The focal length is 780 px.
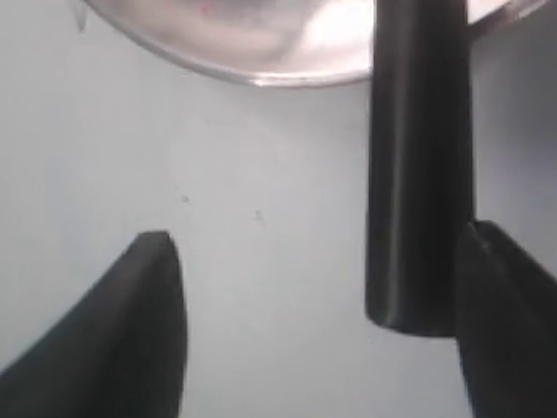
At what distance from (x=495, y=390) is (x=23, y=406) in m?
0.05

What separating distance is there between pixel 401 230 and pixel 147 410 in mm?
59

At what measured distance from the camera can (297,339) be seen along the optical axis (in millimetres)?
232

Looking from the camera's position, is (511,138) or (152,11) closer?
(511,138)

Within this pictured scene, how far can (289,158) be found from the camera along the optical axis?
218mm

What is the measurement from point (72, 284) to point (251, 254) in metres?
0.10

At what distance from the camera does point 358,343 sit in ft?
0.71

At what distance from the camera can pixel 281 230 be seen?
0.743 ft

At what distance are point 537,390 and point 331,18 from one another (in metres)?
0.13

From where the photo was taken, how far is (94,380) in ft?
0.28

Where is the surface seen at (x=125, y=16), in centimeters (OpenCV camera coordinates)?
(-4.5, -5.6, 22.8)

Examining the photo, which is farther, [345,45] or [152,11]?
[152,11]

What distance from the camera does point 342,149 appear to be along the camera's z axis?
8.05 inches

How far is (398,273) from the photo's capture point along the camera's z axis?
13.8 centimetres

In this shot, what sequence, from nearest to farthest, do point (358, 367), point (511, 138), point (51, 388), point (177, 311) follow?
point (51, 388), point (177, 311), point (511, 138), point (358, 367)

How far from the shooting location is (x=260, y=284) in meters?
0.24

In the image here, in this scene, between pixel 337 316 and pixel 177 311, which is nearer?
pixel 177 311

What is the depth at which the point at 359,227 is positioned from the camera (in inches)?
8.08

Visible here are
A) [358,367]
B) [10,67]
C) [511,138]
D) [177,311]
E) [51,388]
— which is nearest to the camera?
[51,388]

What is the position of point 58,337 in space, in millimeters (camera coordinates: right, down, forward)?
(-25, 14, 91)

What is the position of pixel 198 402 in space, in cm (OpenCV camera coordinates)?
(-2.6, 6.4, 27.2)

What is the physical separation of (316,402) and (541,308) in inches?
5.83
